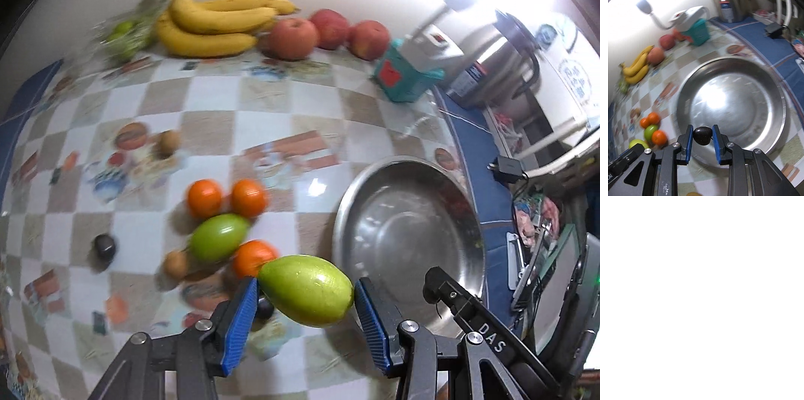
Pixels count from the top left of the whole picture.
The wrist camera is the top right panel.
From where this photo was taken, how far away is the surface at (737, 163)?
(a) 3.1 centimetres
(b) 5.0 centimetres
b
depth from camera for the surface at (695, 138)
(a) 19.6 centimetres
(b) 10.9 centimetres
b
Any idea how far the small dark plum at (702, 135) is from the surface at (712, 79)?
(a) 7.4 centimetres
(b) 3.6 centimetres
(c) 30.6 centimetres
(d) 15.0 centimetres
d
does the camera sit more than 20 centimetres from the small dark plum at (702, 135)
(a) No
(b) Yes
a
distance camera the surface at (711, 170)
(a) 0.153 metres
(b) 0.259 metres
a
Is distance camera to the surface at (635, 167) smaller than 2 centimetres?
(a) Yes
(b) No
b
